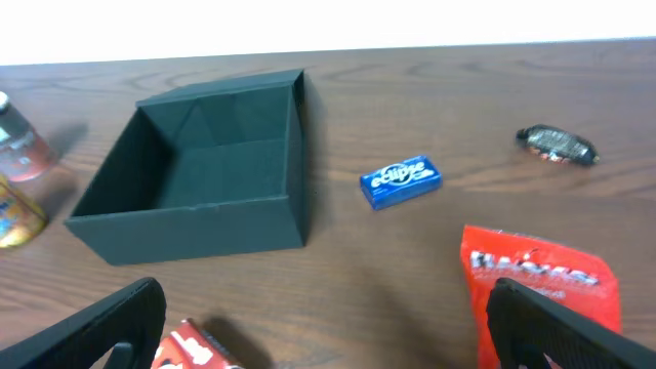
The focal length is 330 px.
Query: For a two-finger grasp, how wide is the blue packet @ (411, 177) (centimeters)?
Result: Maybe 3.9 centimeters.
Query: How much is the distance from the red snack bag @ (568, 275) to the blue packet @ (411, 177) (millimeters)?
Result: It comes to 154 millimeters.
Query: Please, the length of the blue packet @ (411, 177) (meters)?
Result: It measures roughly 0.079 meters.
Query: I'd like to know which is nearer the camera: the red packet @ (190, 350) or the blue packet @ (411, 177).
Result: The red packet is closer to the camera.
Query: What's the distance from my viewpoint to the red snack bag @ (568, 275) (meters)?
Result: Close to 0.252 meters.
